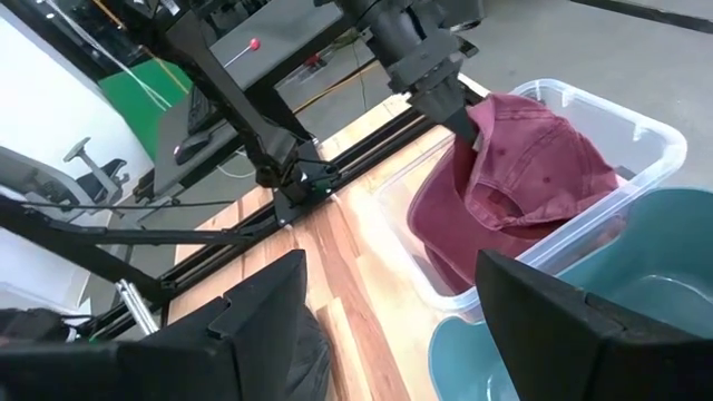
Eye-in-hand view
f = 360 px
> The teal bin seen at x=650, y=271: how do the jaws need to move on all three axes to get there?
0.280 m right, 0.137 m down and 0.218 m forward
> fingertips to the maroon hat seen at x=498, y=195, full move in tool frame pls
0.148 m right, 0.085 m down and 0.299 m forward
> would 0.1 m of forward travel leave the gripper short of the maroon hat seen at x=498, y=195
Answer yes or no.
yes
